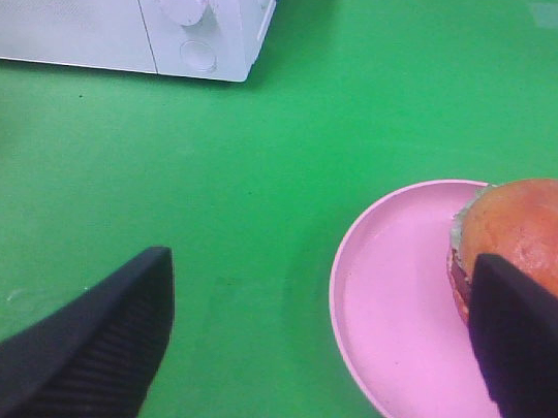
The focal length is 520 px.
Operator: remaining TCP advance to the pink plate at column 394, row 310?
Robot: about 20.5 centimetres
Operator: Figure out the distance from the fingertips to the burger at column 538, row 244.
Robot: about 20.7 centimetres
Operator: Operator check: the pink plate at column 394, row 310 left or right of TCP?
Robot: right
